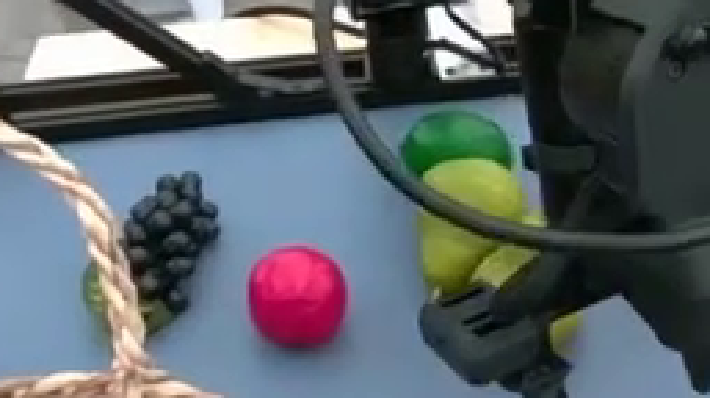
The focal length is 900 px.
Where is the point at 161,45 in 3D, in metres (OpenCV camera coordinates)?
(-0.153, -0.122, 0.787)

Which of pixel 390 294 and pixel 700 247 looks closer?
pixel 700 247

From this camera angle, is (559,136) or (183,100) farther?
(183,100)

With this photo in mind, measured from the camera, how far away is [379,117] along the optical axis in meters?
0.82

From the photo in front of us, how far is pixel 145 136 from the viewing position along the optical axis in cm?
82.6

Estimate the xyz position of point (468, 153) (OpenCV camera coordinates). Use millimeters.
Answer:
(87, -33, 675)

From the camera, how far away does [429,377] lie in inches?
22.72

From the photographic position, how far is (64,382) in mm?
349

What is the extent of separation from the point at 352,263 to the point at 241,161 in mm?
165

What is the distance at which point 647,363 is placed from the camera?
0.56 m

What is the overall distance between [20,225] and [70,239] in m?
0.05

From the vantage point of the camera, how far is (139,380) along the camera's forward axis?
0.34m

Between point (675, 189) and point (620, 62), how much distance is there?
43 millimetres

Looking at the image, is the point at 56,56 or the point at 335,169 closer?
the point at 335,169

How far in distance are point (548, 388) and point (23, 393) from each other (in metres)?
0.21

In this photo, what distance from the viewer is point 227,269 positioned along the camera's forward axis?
0.68 meters

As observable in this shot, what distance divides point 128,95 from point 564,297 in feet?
1.91

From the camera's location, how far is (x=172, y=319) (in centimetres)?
64.7

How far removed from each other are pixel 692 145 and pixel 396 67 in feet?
1.82

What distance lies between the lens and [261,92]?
2.668ft

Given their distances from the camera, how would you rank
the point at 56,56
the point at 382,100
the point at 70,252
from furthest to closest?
1. the point at 56,56
2. the point at 382,100
3. the point at 70,252

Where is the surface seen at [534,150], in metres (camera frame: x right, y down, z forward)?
(0.074, -0.020, 0.366)

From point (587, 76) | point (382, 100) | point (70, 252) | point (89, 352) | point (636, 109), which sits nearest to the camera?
point (636, 109)
